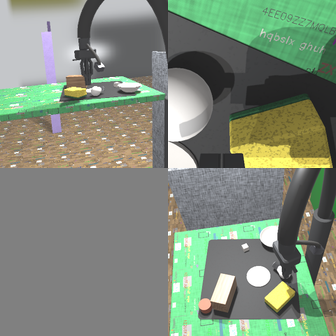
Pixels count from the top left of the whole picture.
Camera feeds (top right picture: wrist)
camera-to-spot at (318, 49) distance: 0.154m
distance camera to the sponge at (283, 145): 0.147m
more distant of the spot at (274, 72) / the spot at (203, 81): The spot at (274, 72)
